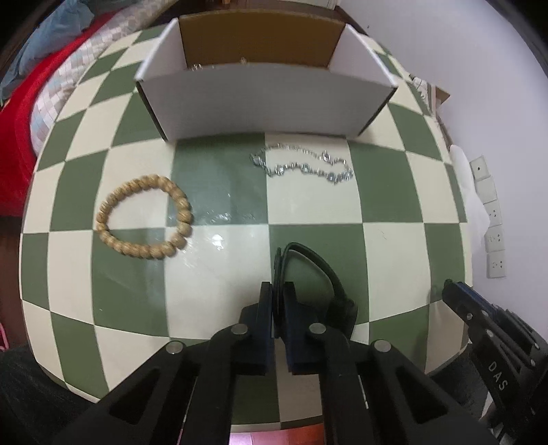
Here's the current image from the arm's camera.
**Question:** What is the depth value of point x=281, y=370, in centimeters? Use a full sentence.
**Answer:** Relative to the camera, point x=281, y=370 sits at a depth of 13.1 centimeters.

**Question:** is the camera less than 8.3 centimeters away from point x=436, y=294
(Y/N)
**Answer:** N.

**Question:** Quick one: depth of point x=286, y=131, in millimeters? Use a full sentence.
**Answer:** Relative to the camera, point x=286, y=131 sits at a depth of 165 millimeters.

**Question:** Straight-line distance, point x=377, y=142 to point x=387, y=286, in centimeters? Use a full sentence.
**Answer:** As the crow flies, point x=377, y=142 to point x=387, y=286 is 13.9 centimeters.

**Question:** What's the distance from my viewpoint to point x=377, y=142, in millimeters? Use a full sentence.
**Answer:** The estimated depth of point x=377, y=142 from the camera is 182 millimeters.

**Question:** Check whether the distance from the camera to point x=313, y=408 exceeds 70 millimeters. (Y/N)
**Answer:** Y.

